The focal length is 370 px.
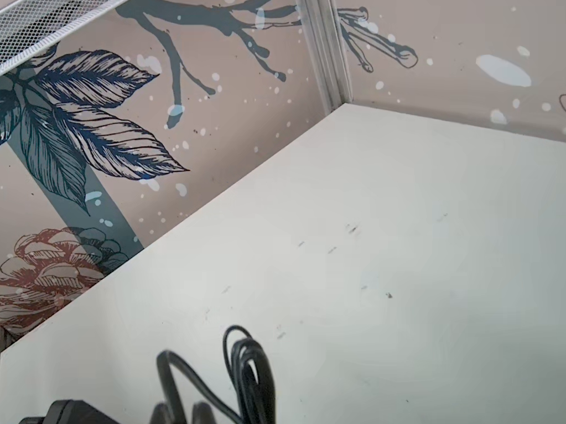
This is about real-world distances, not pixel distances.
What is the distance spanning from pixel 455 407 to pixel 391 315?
8.4cm

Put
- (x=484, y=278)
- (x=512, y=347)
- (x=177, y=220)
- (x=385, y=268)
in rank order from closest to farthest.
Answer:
(x=512, y=347) → (x=484, y=278) → (x=385, y=268) → (x=177, y=220)

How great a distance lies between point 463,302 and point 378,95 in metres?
0.43

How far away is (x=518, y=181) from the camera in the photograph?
0.47 m

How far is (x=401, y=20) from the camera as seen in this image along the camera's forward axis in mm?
606

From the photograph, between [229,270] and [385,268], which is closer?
[385,268]

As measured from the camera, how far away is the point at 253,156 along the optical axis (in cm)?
72.5

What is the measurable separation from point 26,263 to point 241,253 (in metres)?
0.36

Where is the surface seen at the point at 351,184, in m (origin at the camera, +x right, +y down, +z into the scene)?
(0.083, -0.034, 0.545)

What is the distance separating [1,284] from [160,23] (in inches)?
18.49

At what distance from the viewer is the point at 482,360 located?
33.9cm

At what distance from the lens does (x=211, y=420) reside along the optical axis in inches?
3.33

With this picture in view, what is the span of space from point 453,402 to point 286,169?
1.243 feet

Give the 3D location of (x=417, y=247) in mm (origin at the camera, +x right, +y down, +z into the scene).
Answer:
(130, 34, 437)

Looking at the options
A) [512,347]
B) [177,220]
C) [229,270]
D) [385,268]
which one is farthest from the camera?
[177,220]

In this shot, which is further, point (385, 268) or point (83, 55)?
point (83, 55)

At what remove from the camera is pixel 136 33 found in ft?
1.73

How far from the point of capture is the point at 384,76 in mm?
684

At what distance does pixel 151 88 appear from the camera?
1.858ft

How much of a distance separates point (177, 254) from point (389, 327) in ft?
0.98

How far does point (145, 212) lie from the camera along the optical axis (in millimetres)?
626

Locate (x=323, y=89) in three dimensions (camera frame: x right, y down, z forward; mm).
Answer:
(68, -220, 759)
